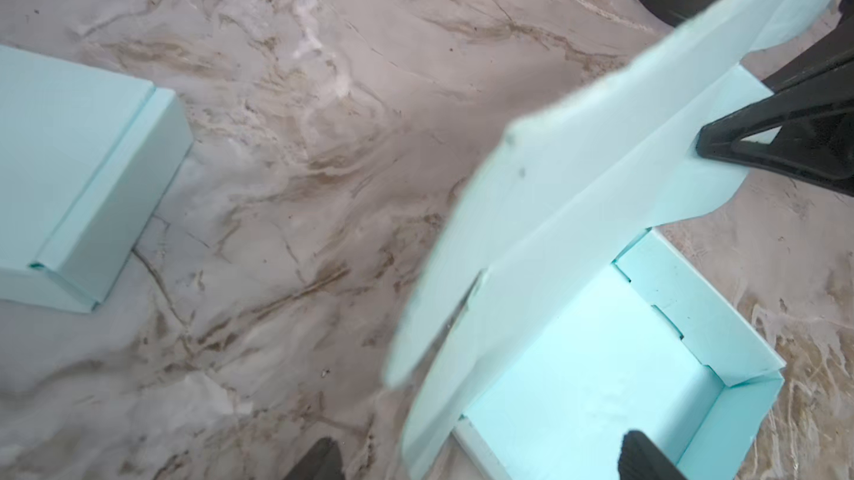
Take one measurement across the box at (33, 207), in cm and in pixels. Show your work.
True size ≈ 11.1 cm
Endpoints: (17, 301), (60, 60)
Size in the image = √((60 − 17)² + (301 − 60)²) = 245 px
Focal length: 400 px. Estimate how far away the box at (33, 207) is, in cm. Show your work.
Depth = focal length × true size / size in the image = 400 × 11.1 / 245 = 18.1 cm
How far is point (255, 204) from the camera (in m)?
0.235
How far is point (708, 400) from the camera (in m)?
0.245
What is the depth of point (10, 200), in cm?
16.8
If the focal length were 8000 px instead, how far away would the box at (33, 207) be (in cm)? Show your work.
Depth = focal length × true size / size in the image = 8000 × 11.1 / 245 = 362.4 cm
